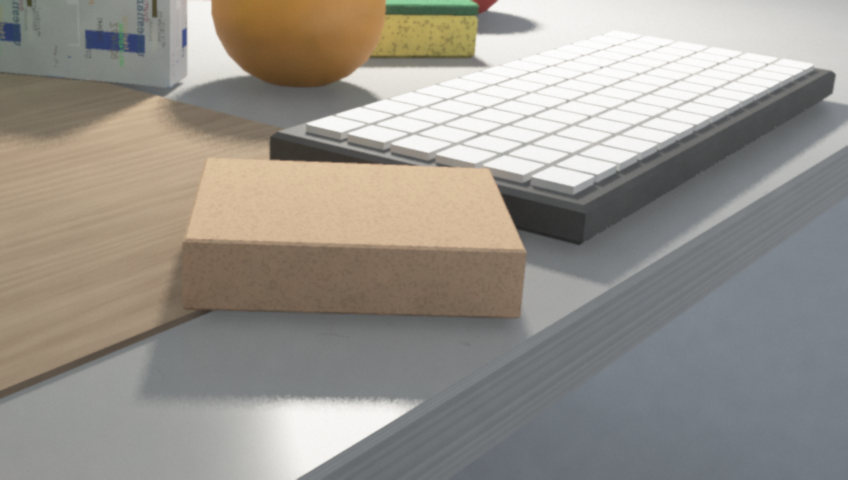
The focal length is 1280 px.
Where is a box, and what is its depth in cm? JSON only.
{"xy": [351, 241], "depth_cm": 35.1}
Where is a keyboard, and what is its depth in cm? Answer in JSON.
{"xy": [575, 125], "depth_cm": 51.1}
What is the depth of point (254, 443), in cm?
29.0
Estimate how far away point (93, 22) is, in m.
0.58
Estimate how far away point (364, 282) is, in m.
0.35
